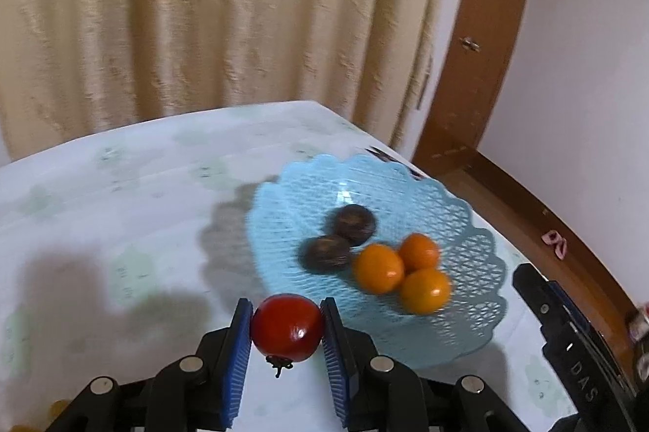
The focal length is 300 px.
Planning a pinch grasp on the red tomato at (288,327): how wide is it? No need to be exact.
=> 30 mm
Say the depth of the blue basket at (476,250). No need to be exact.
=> 239 mm
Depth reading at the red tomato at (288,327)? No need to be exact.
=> 113 mm
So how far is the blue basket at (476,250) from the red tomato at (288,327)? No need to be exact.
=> 216 mm
